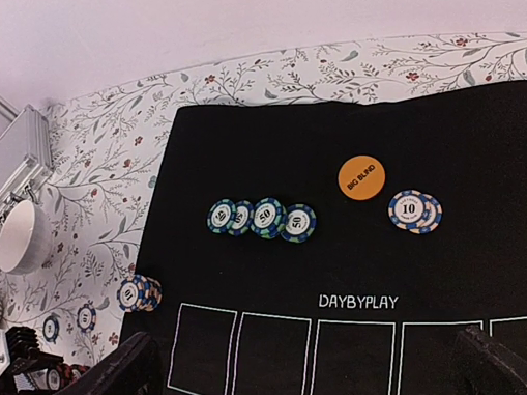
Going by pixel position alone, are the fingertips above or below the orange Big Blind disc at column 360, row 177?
In the photo, the fingertips are below the orange Big Blind disc at column 360, row 177.
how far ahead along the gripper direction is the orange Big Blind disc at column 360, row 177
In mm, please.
258 millimeters ahead.
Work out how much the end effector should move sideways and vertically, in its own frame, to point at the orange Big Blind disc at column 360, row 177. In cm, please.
Go 5.9 centimeters to the right and 6.9 centimeters down.
